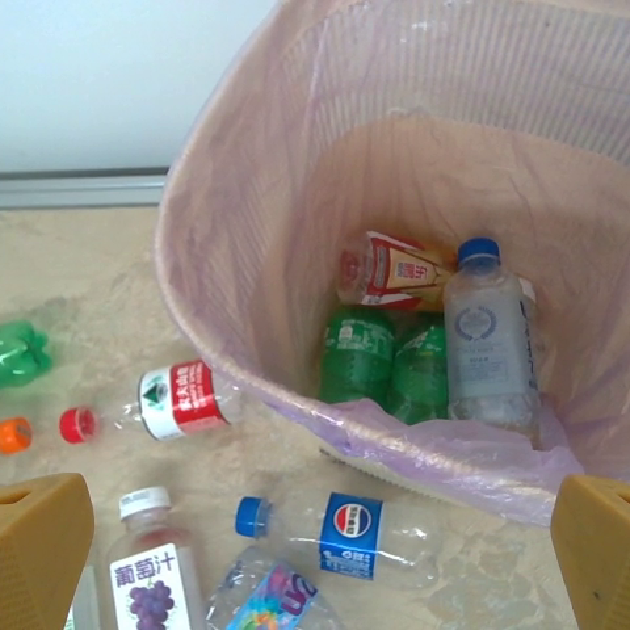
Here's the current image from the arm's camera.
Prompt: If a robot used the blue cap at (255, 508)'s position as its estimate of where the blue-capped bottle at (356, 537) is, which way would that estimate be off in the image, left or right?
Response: left

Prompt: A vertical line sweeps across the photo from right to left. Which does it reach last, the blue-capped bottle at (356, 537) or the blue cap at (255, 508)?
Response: the blue cap

